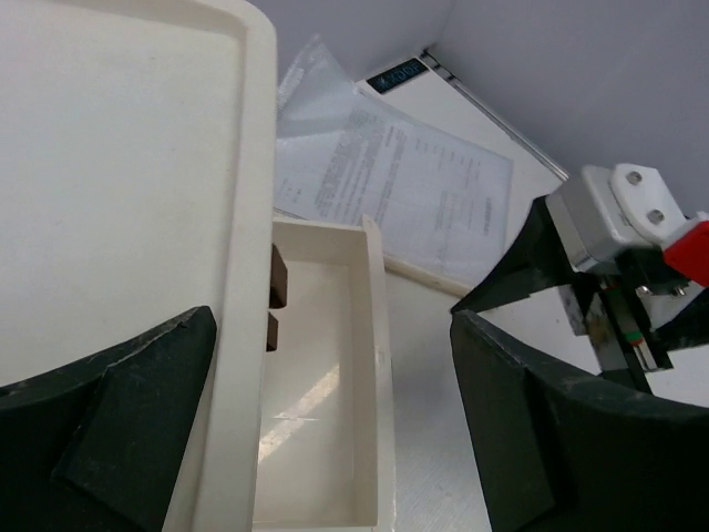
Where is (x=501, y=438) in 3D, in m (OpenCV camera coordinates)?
(0.037, 0.040, 0.102)

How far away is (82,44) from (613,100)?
60.7cm

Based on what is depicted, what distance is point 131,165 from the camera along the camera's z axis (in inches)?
6.87

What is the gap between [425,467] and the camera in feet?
1.254

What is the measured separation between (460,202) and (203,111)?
39.5 cm

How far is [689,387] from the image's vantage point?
0.486 meters

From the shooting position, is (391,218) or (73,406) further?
(391,218)

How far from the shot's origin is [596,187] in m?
0.181

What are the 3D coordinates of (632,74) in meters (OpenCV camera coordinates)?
(0.355, -0.242, 0.534)

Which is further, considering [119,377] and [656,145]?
[656,145]

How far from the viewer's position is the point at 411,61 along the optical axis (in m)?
0.650

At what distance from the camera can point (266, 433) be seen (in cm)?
36.6

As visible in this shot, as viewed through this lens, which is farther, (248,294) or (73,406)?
(248,294)

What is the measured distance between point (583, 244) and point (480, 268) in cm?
30.8

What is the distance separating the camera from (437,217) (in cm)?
51.2

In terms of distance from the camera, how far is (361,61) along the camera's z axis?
1.927ft

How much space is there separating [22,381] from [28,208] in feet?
0.327
